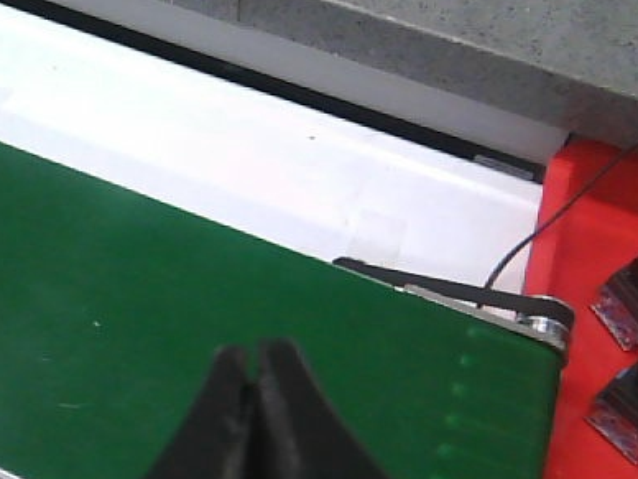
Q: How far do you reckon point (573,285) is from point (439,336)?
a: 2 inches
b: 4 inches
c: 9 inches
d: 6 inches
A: d: 6 inches
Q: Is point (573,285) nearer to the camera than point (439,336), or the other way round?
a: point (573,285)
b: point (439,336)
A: b: point (439,336)
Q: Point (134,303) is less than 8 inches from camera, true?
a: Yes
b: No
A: b: No
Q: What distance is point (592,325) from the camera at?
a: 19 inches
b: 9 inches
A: a: 19 inches
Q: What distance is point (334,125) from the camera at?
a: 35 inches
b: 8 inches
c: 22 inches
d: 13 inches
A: c: 22 inches
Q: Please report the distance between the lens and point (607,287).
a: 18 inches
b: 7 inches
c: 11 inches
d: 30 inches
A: a: 18 inches
